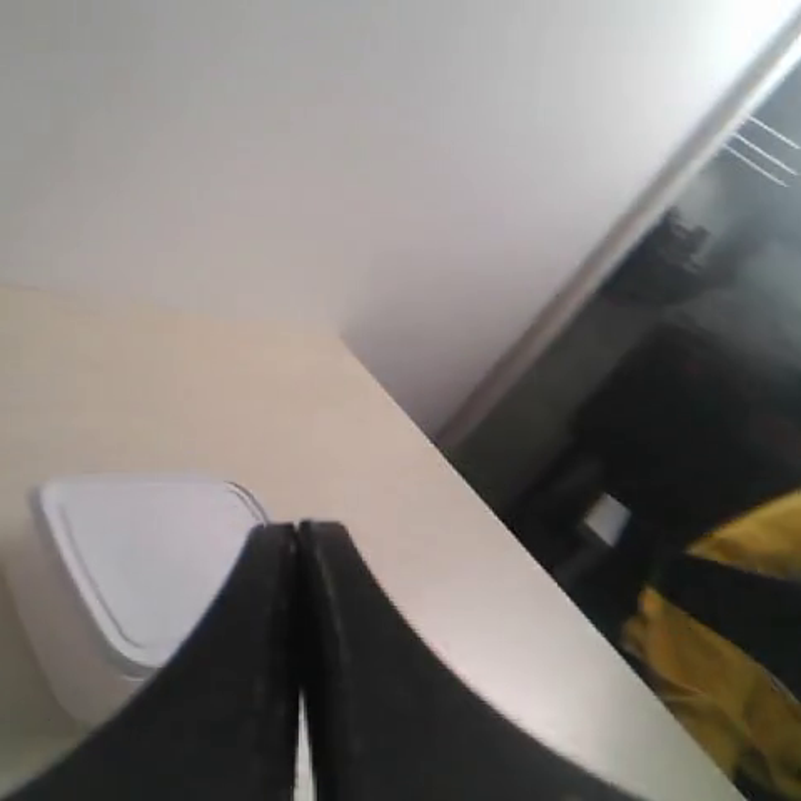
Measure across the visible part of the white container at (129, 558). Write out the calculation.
True size ≈ 14.4 cm
Edge pixels: (42, 668), (169, 476)
Size in the image = sqrt((169 - 42)^2 + (668 - 476)^2) = 230 px
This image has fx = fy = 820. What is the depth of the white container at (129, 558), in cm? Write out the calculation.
Distance = focal length * true size / size in the image = 820 * 14.4 / 230 = 51.3 cm
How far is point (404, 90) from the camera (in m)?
0.895
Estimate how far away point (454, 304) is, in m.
1.306
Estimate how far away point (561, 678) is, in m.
0.789
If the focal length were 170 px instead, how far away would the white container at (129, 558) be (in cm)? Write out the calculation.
Distance = focal length * true size / size in the image = 170 * 14.4 / 230 = 10.6 cm
